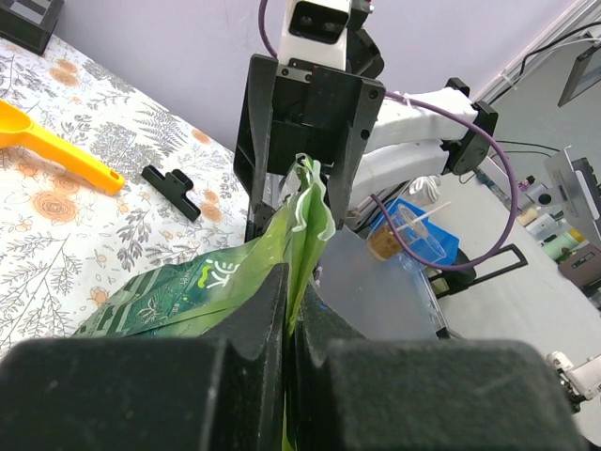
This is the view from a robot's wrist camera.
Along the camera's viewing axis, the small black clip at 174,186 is 50.7 cm out.
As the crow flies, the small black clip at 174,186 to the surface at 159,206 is 3.4 cm.
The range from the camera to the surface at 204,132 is 78.7 cm.
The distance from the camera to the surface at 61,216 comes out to 39.1 cm.
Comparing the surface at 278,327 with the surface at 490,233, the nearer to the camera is the surface at 278,327.
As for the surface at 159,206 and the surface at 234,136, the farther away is the surface at 234,136.
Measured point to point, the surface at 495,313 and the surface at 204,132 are 225.6 cm apart.
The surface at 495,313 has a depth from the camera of 232.3 cm.
